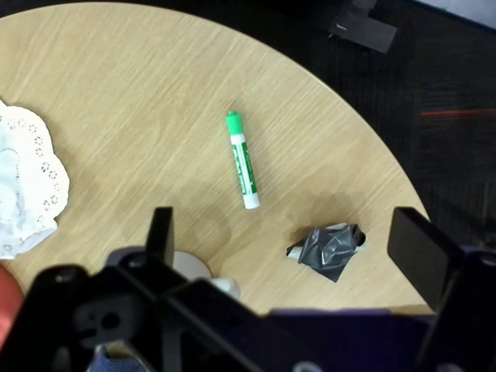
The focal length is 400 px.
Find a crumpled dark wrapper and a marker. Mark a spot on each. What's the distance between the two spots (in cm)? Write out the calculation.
Crumpled dark wrapper: pixel (327, 247), depth ≈ 48.6 cm
Marker: pixel (243, 162), depth ≈ 47.1 cm
Offset in the image plane ≈ 14.6 cm
Depth offset = 48.6 - 47.1 = 1.5 cm
Straight-line distance = sqrt(offset in the image plane^2 + depth offset^2) = sqrt(14.6^2 + 1.5^2) = 14.7 cm
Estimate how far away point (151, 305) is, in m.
0.100
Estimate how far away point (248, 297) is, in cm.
54.0
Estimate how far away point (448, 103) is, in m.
1.121
